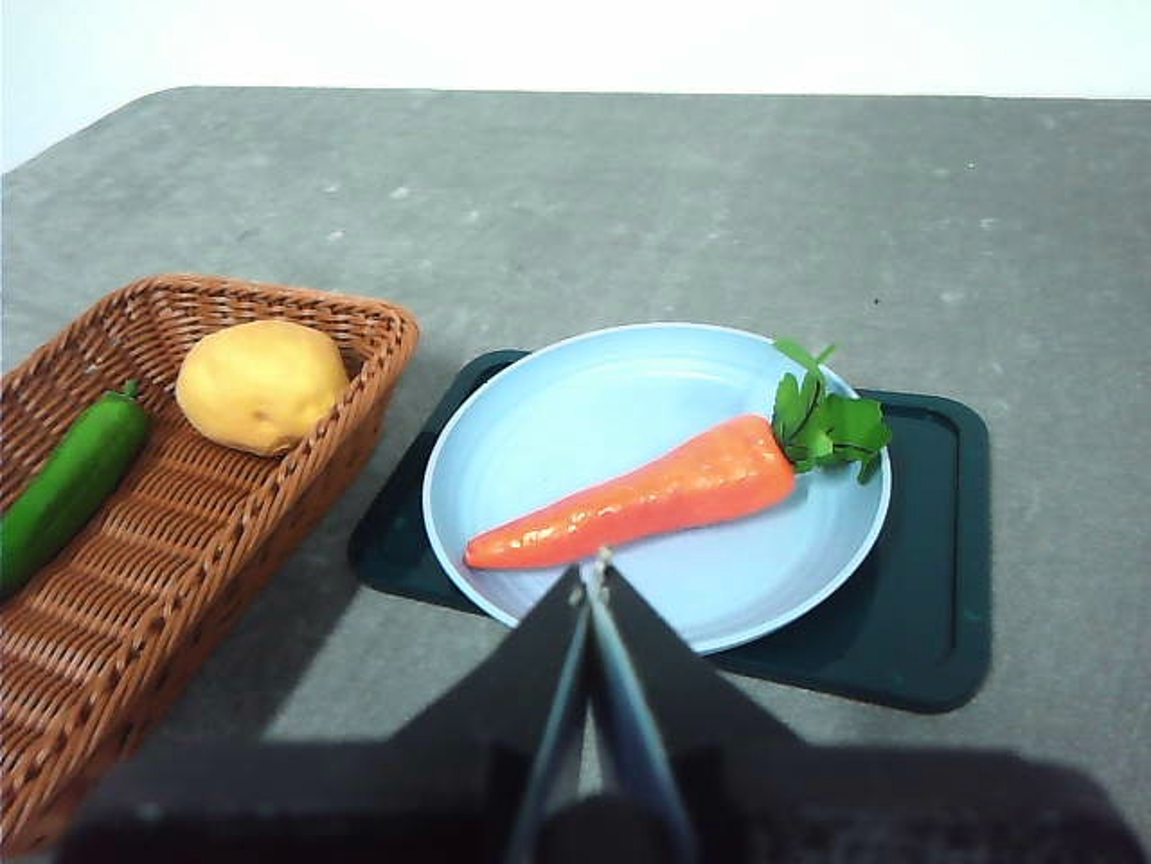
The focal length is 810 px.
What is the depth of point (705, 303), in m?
0.485
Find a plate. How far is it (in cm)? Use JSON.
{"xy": [605, 400], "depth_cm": 40.9}
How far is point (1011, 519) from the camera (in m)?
0.343
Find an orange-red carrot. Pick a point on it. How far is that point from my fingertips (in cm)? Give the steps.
Where the fingertips would meet: at (596, 624), depth ≈ 12.3 cm
Orange-red carrot: at (729, 472), depth ≈ 32.7 cm
Ahead = object depth − fingertip depth = 32.7 − 12.3 = 20.4 cm
Right of the fingertips ≈ 5.5 cm
Down from the fingertips ≈ -1.2 cm
Total distance = √(ahead² + right² + down²) = √(20.4² + 5.5² + (-1.2)²) = 21.2 cm
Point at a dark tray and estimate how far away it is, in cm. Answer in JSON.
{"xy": [901, 639], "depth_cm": 30.3}
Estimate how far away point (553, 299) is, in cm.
50.8
